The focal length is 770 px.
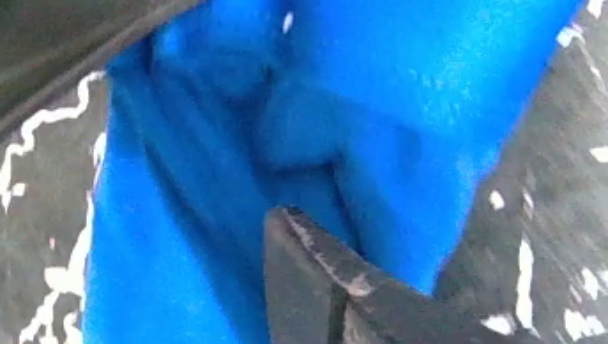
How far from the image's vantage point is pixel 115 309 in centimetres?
18.9

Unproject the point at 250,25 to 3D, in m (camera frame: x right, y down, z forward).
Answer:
(-0.011, -0.029, 0.150)

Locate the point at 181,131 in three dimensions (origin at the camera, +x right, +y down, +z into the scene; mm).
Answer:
(-27, -9, 165)

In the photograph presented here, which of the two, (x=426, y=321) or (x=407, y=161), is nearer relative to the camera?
(x=426, y=321)

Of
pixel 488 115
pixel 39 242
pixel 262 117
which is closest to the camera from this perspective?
pixel 488 115

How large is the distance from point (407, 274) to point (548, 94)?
0.043 m

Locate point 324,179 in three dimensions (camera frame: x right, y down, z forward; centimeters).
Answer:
(0.3, 0.1, 15.8)

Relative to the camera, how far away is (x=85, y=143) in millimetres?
196

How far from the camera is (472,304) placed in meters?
0.174

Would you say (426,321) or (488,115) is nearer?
(426,321)

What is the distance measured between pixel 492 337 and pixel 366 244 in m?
0.067

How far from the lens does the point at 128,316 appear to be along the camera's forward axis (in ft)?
0.619

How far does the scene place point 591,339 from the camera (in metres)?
0.168

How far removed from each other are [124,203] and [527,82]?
0.308 ft

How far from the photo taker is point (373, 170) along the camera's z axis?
147 mm

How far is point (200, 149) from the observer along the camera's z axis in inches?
6.47

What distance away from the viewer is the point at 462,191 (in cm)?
14.1

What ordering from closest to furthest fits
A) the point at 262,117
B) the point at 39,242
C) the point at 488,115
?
the point at 488,115 → the point at 262,117 → the point at 39,242

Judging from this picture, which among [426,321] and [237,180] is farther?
[237,180]

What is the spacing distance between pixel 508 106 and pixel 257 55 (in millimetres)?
47

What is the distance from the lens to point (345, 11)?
0.138 meters

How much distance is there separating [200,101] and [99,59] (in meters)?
0.033

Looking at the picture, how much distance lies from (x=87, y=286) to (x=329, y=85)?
3.52 inches
